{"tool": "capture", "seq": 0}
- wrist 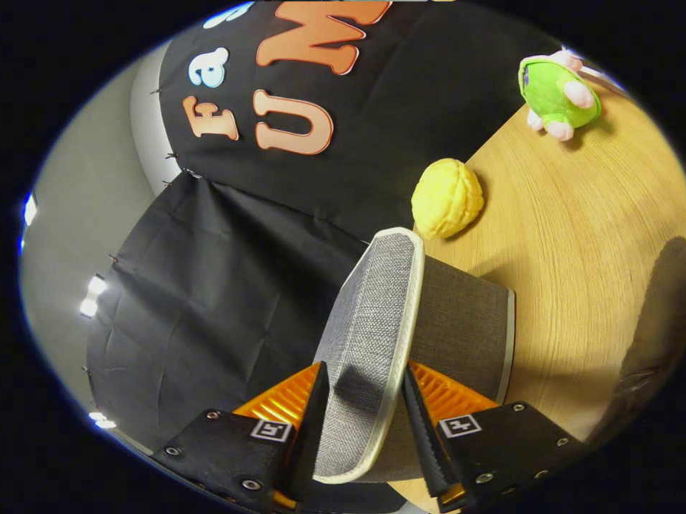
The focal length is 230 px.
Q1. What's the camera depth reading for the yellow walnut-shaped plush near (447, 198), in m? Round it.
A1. About 0.34 m.

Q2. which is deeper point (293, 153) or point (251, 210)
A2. Point (251, 210).

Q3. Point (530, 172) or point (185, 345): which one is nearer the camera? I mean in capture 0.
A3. Point (530, 172).

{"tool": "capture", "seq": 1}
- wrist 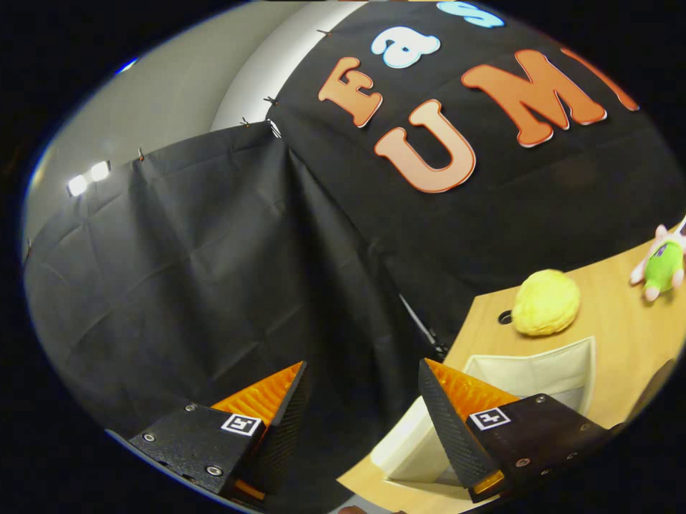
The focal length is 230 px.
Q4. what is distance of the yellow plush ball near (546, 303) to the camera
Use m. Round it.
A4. About 0.32 m.

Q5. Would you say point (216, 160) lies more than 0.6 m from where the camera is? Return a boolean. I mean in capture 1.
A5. True

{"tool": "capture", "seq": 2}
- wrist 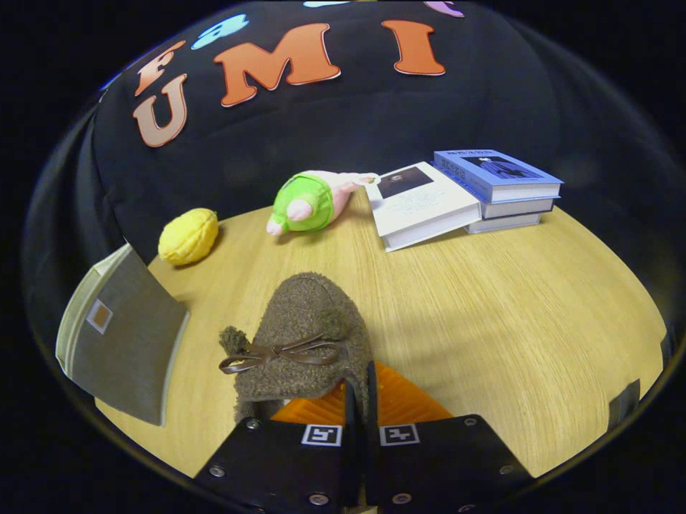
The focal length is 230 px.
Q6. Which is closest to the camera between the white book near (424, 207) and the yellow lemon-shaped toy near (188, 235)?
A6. The white book.

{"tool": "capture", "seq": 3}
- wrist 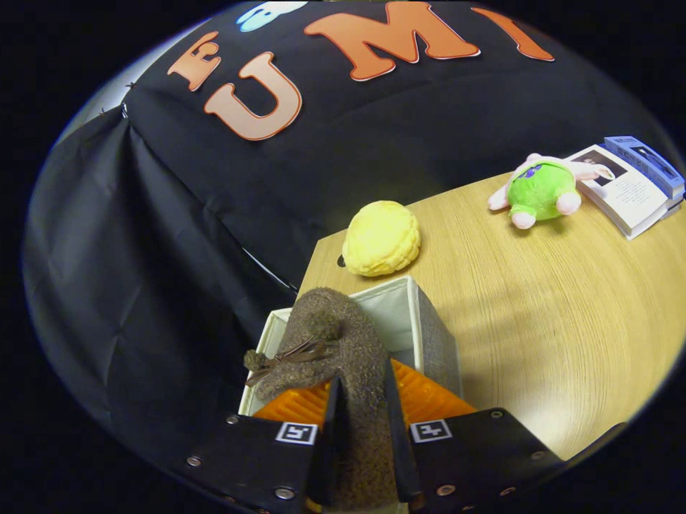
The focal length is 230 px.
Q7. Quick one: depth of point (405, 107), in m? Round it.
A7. About 0.44 m.

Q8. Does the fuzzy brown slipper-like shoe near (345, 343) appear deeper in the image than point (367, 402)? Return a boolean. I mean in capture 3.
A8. True

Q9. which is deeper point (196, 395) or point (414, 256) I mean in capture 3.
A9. Point (196, 395).

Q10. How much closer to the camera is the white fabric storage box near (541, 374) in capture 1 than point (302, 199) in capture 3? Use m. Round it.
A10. 0.52 m.

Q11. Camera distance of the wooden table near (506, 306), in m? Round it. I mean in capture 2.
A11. About 0.22 m.

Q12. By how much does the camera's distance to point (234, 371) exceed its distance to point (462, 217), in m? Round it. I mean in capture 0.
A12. About 0.35 m.

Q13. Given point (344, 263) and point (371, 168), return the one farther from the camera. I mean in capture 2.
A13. Point (371, 168).

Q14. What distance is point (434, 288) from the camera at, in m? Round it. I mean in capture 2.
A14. About 0.28 m.

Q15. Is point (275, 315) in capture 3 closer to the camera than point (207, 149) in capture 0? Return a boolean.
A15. True

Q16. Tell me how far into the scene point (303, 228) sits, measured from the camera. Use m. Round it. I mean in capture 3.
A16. About 0.81 m.

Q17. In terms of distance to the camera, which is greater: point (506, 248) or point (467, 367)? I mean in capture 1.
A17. Point (506, 248).

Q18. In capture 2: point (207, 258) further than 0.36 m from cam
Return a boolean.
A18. True

